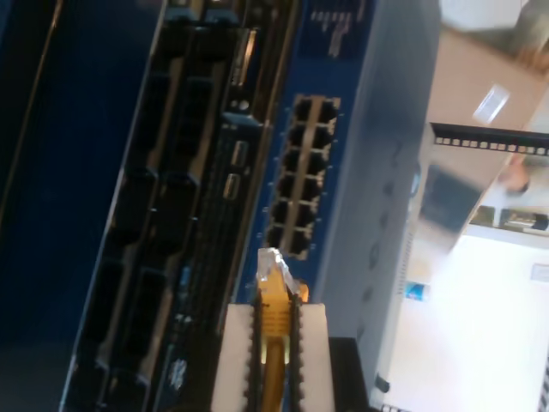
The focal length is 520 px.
Say the depth of the switch ports at <302, 176>.
[1] 0.287 m
[2] 0.417 m
Answer:
1
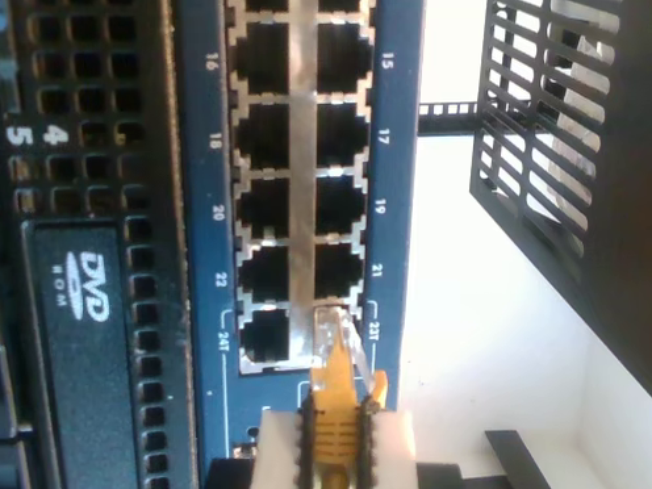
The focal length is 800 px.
Say the depth of the switch at <209, 142>.
[1] 0.275 m
[2] 0.148 m
Answer:
2
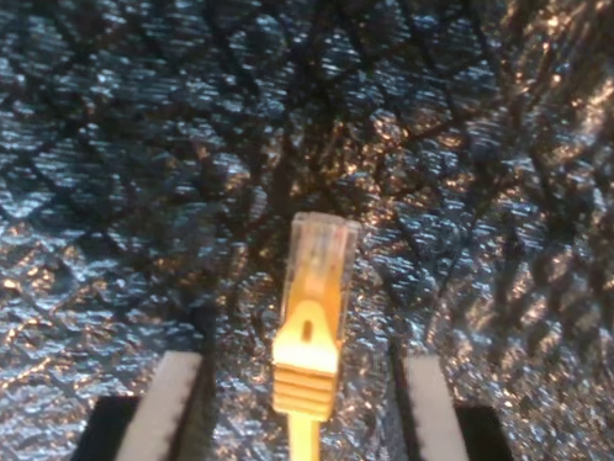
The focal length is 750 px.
Say the depth of the black padded mat at <49, 162>.
[1] 0.205 m
[2] 0.119 m
[3] 0.069 m
Answer:
2
